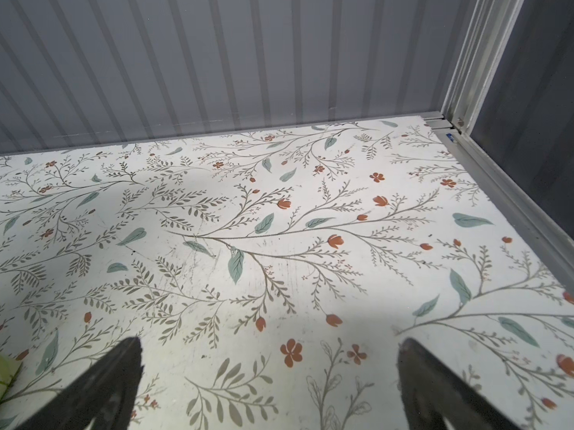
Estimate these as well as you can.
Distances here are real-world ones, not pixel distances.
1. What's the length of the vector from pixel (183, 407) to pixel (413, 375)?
0.156 m
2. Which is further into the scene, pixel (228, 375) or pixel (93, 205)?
Pixel (93, 205)
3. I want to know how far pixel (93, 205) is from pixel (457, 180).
0.448 m
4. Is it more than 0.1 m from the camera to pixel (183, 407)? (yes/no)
Yes
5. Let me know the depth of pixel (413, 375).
0.093 m
